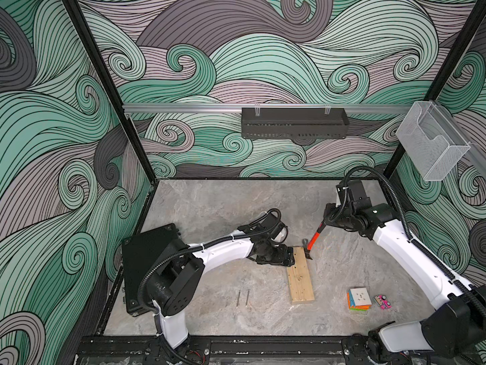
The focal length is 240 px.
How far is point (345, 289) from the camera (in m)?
0.877
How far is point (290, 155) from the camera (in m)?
1.181
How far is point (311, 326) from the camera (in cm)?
80.1
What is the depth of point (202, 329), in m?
0.796
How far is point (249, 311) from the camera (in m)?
0.831
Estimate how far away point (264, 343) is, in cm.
77.2
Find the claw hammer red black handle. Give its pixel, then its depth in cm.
(308, 246), 94.1 cm
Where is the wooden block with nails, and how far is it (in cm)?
(301, 289), 84.2 cm
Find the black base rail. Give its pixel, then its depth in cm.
(204, 350), 74.8 cm
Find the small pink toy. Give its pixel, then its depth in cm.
(381, 299), 82.9 cm
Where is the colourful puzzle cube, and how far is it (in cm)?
(357, 299), 80.3 cm
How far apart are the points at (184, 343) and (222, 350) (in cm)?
16.7
